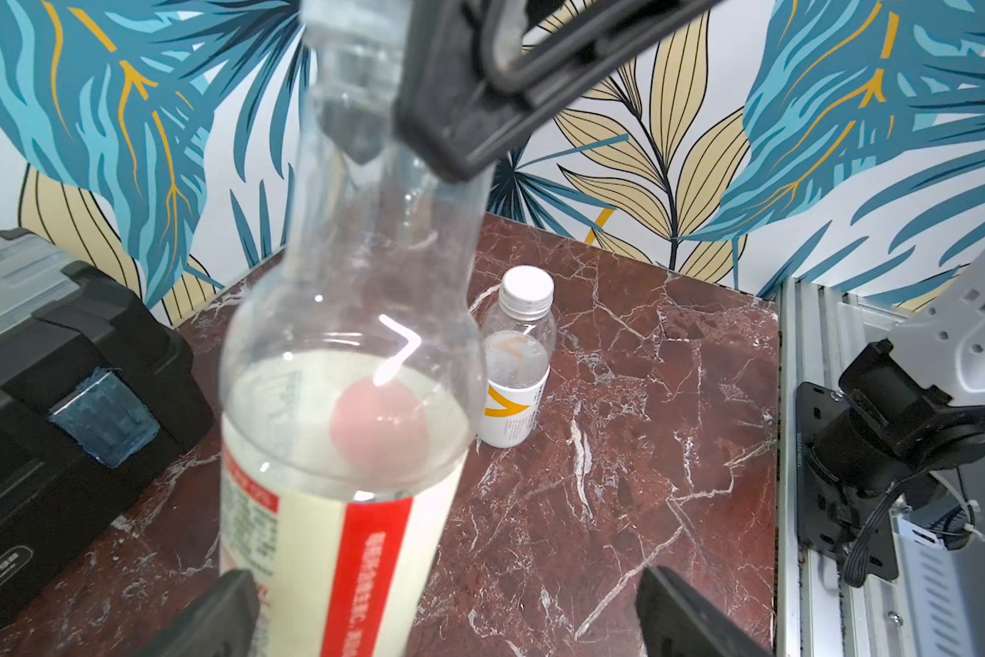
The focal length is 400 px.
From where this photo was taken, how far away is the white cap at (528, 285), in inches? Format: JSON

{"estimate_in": 12.0}

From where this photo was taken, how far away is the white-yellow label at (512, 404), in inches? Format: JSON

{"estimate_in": 14.4}

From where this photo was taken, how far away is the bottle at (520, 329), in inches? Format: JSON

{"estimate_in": 12.5}

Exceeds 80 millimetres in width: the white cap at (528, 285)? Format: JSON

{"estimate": false}

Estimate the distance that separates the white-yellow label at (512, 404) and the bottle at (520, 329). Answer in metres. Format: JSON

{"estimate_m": 0.077}

